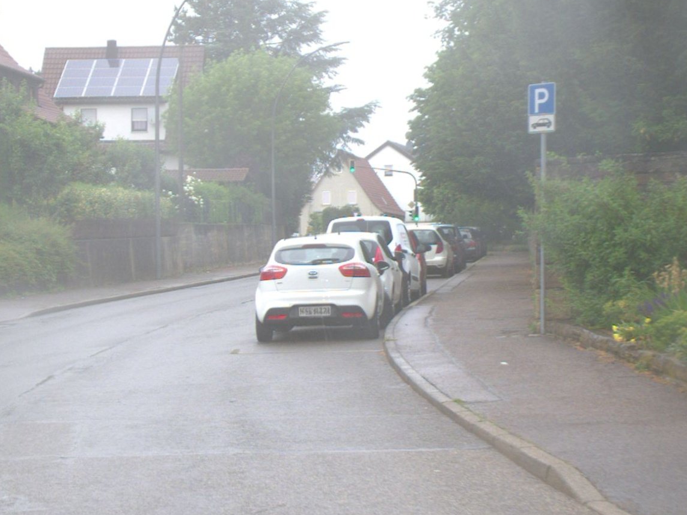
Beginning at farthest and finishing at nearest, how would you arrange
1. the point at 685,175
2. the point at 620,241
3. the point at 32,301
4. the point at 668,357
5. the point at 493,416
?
the point at 32,301 > the point at 685,175 > the point at 620,241 > the point at 668,357 > the point at 493,416

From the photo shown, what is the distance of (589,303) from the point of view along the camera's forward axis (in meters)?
24.4

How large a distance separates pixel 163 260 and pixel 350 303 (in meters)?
36.1

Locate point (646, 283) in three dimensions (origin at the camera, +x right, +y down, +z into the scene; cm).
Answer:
(335, 28, 2299)

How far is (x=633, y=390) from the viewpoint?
1776 centimetres

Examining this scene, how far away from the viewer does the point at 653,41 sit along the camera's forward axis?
1115 inches

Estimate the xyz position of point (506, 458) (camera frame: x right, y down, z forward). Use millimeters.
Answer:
(1098, 1348, 13902)

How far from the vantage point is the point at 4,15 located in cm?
6946

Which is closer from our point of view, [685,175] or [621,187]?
[621,187]

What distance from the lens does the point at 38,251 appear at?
49146mm

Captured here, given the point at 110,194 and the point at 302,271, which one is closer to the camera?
the point at 302,271

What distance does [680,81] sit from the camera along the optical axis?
2838 cm

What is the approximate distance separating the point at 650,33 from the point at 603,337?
6.54m

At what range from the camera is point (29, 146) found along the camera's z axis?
2163 inches

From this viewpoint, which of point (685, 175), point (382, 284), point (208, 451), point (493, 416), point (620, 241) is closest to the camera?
point (208, 451)

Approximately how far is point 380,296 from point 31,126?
33.7 metres

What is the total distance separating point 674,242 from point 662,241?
5.7 inches

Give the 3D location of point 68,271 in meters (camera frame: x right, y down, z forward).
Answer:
(-6.80, 0.34, 50.70)

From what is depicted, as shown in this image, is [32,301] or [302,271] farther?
[32,301]

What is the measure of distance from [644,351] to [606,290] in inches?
146

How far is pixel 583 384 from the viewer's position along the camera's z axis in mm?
18632

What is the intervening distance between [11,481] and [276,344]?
1437 centimetres

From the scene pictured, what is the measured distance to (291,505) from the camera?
38.6 ft
